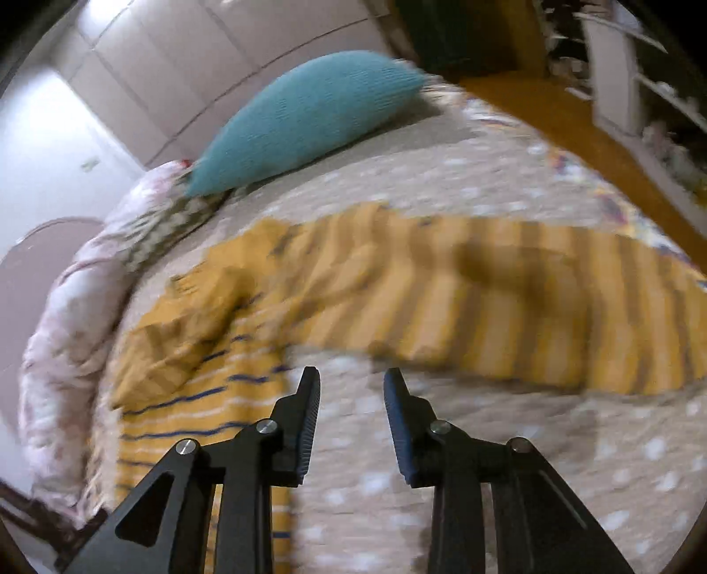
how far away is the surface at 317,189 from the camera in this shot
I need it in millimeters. 334 millimeters
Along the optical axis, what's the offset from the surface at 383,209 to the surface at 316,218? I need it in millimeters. 84 millimeters
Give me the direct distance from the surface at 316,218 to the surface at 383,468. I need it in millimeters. 263 millimeters
